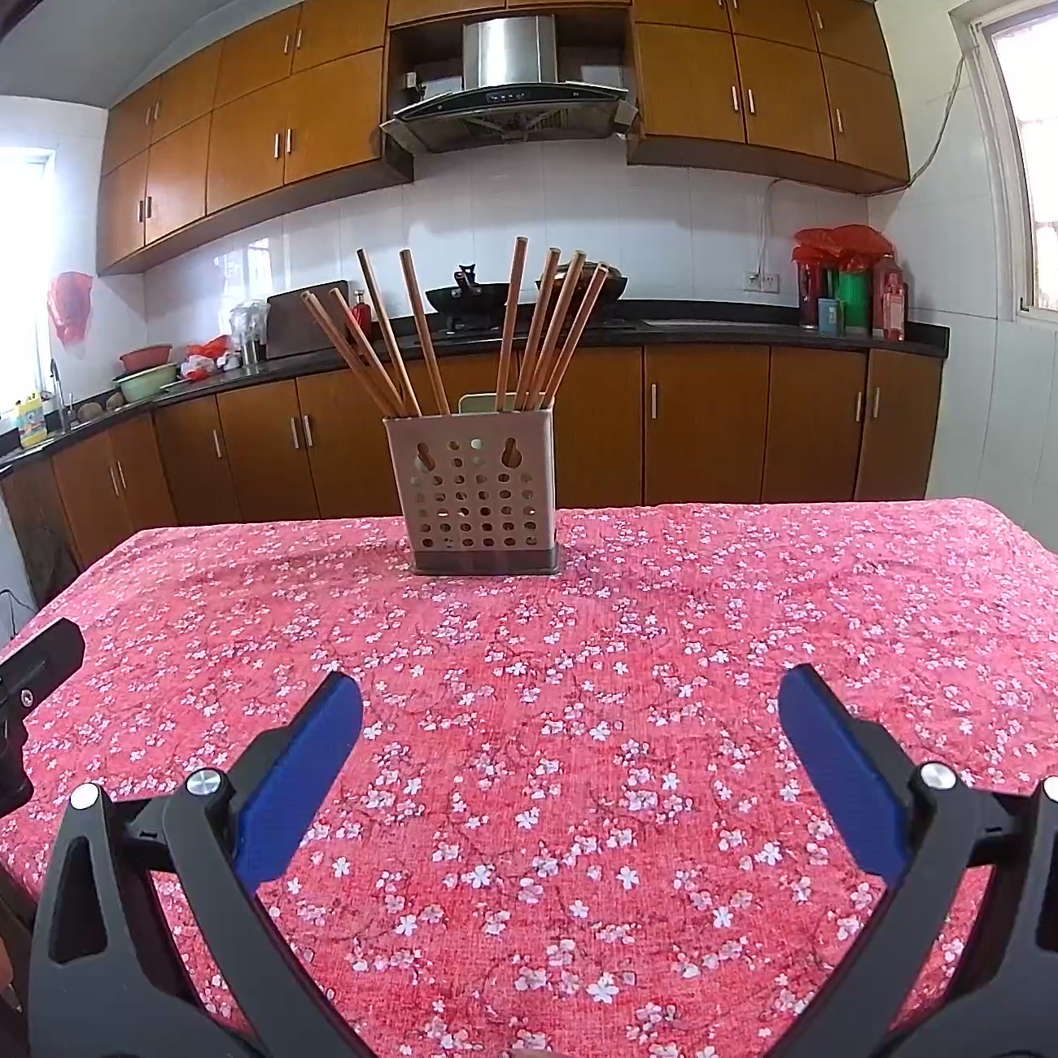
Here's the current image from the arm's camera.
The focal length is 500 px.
### Determine the physical width of the perforated holder at pixel (474, 479).
around 0.129m

